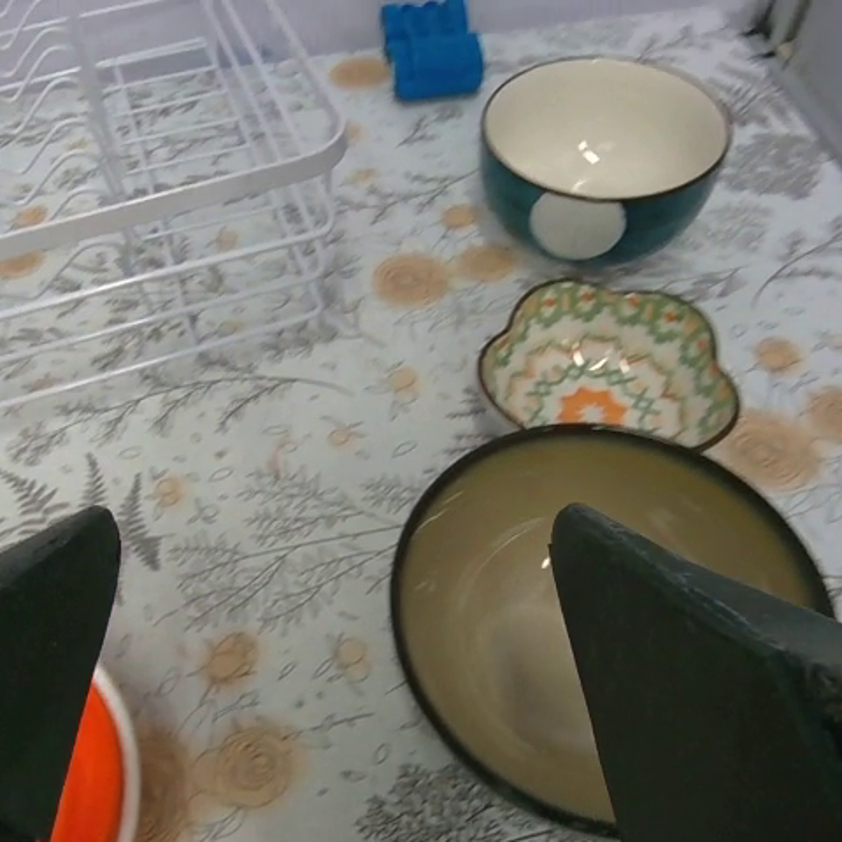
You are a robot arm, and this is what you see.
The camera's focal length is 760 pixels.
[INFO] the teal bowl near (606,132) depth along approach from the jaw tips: 28.4 centimeters
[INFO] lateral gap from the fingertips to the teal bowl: Right: 13.9 centimeters
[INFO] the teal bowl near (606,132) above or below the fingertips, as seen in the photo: Above
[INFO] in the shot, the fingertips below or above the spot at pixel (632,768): Above
